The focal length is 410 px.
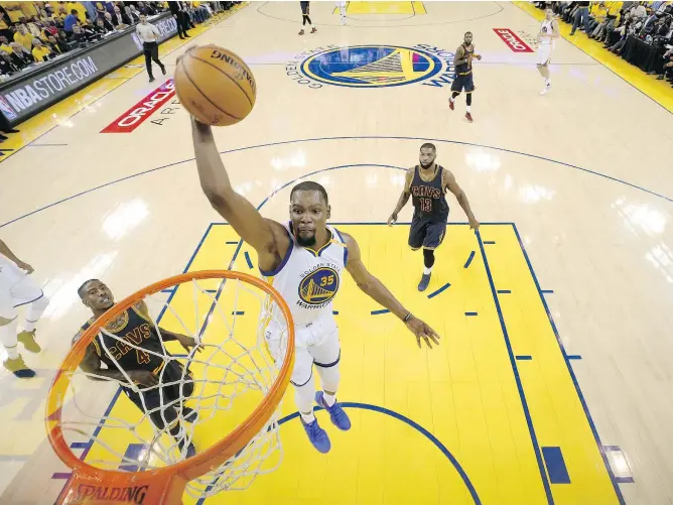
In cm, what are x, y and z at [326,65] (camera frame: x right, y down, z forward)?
(-27, -549, 1214)

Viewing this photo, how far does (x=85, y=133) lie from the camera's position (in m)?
8.83

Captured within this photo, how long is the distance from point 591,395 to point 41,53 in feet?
46.5

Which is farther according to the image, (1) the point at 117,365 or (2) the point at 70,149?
(2) the point at 70,149

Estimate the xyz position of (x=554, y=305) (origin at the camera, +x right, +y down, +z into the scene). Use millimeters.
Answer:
(2373, 580, 4448)

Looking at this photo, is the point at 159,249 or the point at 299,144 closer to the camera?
the point at 159,249

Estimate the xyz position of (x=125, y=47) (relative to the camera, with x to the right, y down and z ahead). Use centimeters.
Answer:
(-656, -637, 1304)

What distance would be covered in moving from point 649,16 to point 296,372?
14.9m

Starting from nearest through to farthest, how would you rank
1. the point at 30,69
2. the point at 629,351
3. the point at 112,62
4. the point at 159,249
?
the point at 629,351 < the point at 159,249 < the point at 30,69 < the point at 112,62

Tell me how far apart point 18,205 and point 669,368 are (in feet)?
28.8

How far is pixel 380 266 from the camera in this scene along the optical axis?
16.5ft

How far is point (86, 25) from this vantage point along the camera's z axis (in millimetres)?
13219

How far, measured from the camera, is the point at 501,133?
8.11 meters

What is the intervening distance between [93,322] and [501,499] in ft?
10.0

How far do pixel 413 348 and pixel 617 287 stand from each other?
2.55m

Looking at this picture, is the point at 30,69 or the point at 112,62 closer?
the point at 30,69

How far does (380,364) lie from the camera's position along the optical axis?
396cm

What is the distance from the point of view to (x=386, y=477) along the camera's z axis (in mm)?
3156

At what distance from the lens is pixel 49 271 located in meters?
5.26

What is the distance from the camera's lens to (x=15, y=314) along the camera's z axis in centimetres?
406

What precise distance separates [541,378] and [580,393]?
0.33m

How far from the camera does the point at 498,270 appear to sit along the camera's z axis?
4899mm

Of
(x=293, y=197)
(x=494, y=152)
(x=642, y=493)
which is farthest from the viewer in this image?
(x=494, y=152)
